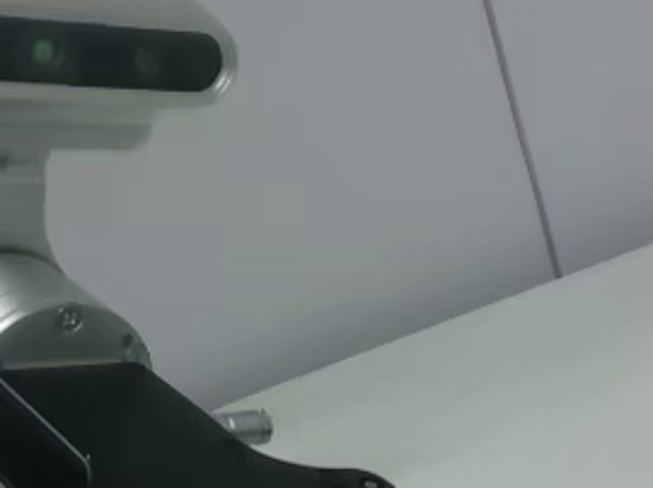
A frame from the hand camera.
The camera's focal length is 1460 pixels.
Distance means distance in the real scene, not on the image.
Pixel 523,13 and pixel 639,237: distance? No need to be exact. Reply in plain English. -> The Euclidean distance from pixel 523,13 to pixel 639,237 measures 15cm.
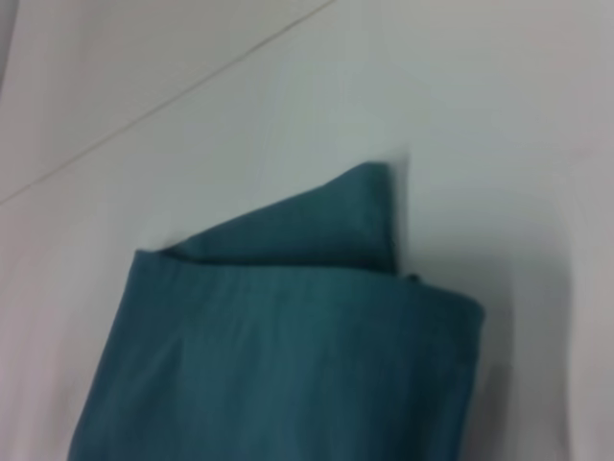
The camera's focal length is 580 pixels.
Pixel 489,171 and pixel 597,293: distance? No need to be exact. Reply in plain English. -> The Euclidean distance from pixel 489,171 to pixel 597,293 measures 7cm.
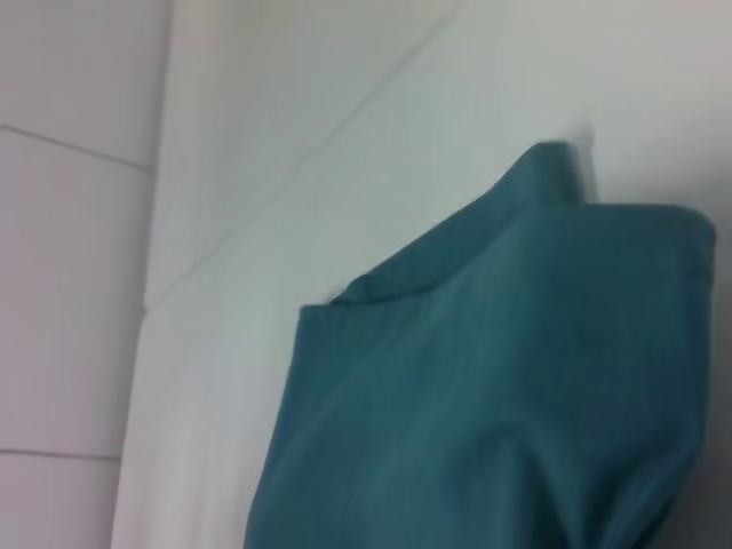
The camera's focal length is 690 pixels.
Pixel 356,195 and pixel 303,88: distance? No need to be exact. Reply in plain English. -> The Euclidean distance from pixel 356,195 to pixel 303,88 measures 16cm.
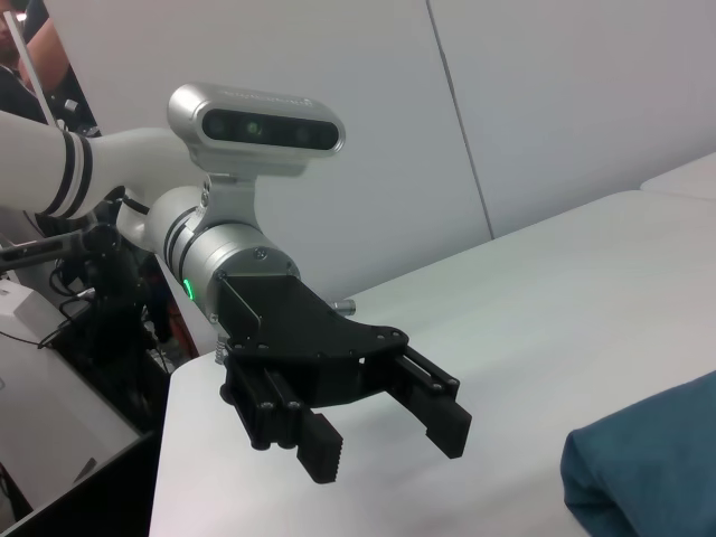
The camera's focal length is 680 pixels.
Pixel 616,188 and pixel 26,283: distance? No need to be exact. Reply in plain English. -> The Euclidean distance from pixel 616,188 to pixel 26,283 measures 172cm.
